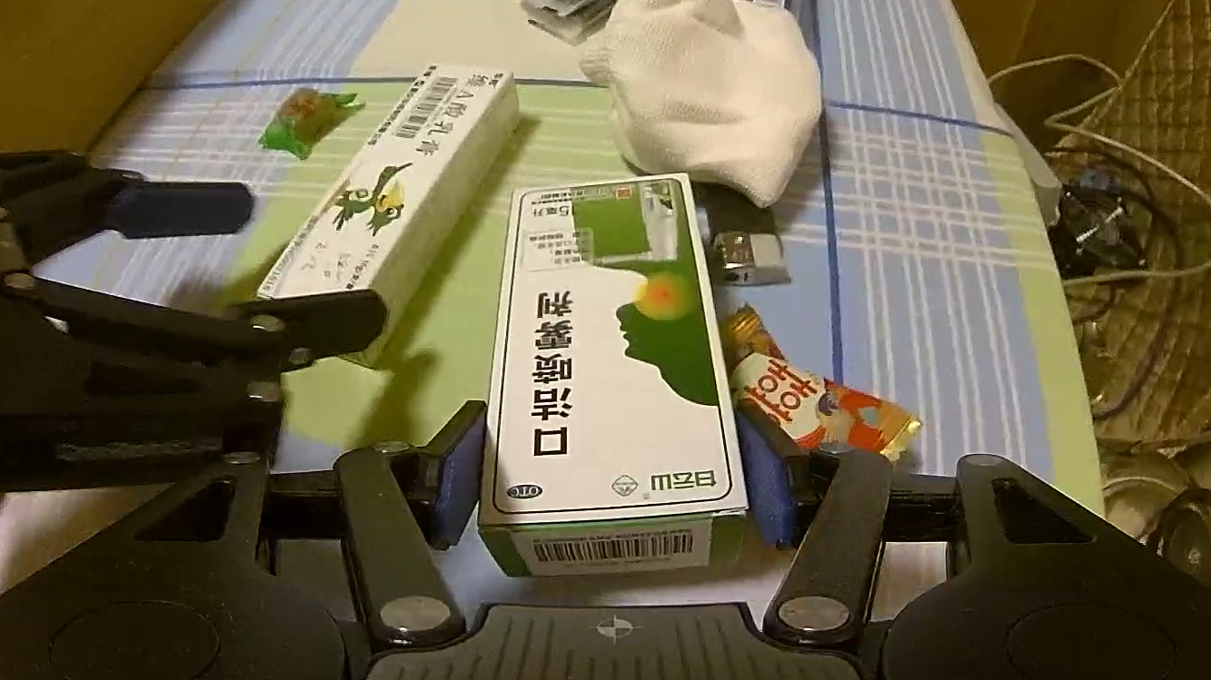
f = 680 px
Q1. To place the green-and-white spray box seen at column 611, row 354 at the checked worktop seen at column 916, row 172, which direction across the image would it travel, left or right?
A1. right

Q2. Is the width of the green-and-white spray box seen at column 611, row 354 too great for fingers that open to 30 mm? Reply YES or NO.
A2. YES

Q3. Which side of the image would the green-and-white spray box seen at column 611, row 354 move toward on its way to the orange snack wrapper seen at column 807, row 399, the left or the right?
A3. right

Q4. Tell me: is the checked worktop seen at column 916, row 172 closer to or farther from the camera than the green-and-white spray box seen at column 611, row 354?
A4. farther

